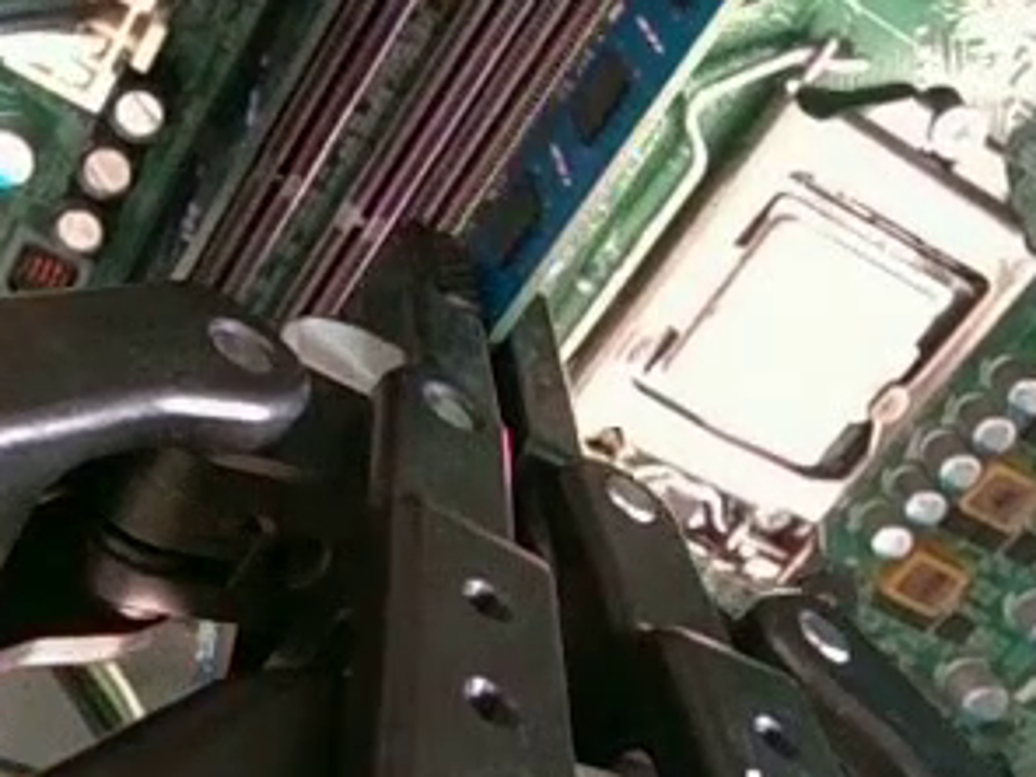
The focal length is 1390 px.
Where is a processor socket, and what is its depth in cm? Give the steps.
Position in the image: (848, 271)
Edge pixels: (685, 471), (934, 159)
Apparent span = √((934 - 685)² + (471 - 159)²) = 399 px
True span ≈ 5.5 cm
Depth = focal length × true span / apparent span = 1390 × 5.5 / 399 = 19.2 cm
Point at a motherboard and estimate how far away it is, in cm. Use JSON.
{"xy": [950, 85], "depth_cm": 17.9}
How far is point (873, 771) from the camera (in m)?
0.108
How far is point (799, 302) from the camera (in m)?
0.190
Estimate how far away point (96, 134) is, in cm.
17.4
